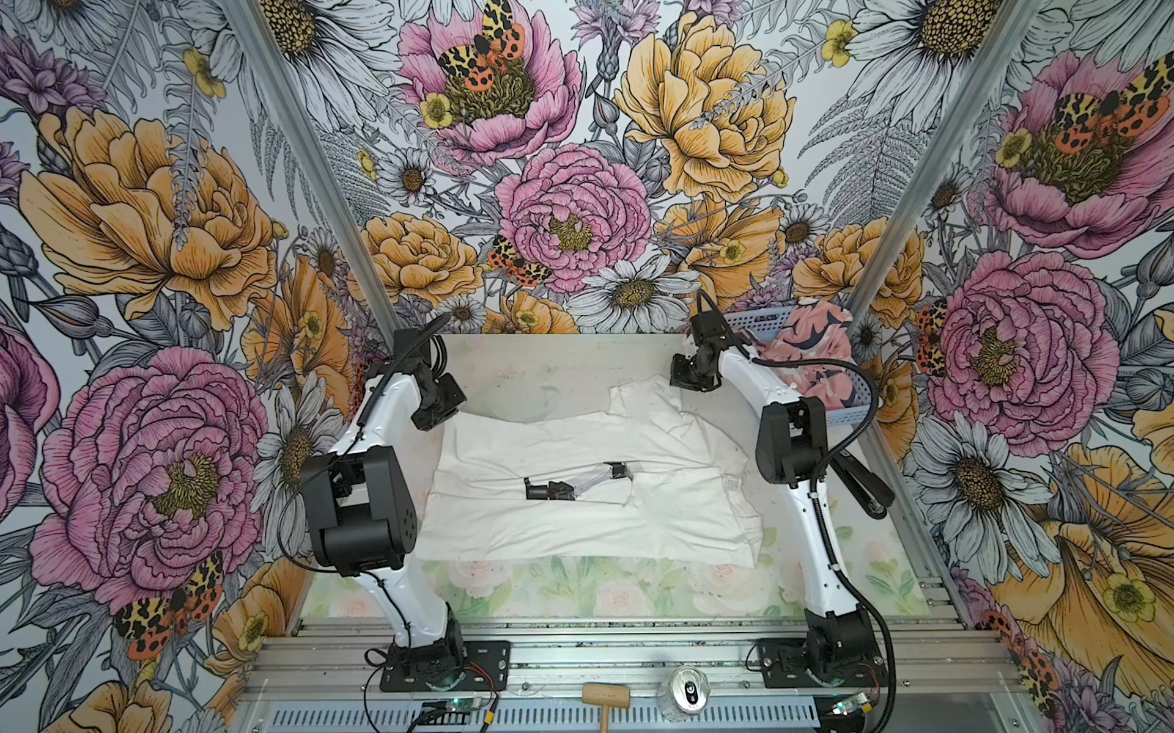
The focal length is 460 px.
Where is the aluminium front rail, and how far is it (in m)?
(298, 664), 0.777 m
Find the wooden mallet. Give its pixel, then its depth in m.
(611, 691), 0.716 m
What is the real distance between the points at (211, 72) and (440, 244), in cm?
45.4
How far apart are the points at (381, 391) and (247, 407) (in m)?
0.312
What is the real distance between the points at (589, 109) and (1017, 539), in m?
1.034
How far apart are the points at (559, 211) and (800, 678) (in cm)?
96.9
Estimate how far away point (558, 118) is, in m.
0.862
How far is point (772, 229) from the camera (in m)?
1.035
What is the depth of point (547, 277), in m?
1.136
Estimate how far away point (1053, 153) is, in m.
0.690
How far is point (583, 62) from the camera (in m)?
0.800
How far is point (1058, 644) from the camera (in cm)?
68.8
